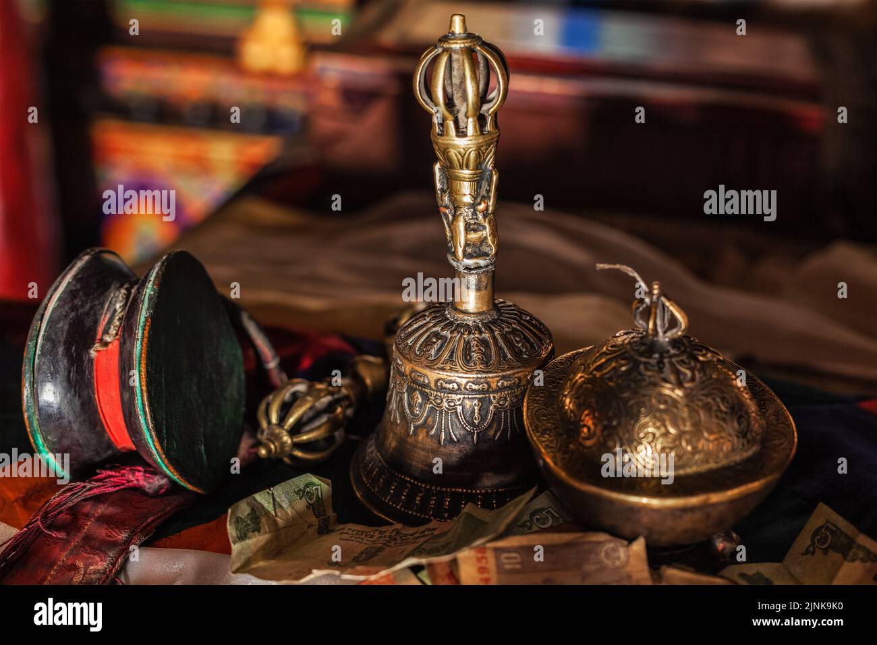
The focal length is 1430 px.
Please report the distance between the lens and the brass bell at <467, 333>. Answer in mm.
The camera is separated from the brass bell at <467, 333> by 521 mm.
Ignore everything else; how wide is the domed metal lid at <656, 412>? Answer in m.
The breadth of the domed metal lid at <656, 412> is about 0.09 m.
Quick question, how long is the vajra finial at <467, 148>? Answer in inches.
At its longest, the vajra finial at <467, 148> measures roughly 4 in.
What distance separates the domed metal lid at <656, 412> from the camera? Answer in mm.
The camera sees the domed metal lid at <656, 412> at a depth of 460 mm.
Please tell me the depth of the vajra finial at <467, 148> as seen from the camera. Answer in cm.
The camera is separated from the vajra finial at <467, 148> by 50 cm.
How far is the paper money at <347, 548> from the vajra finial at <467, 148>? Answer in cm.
The paper money at <347, 548> and the vajra finial at <467, 148> are 15 cm apart.
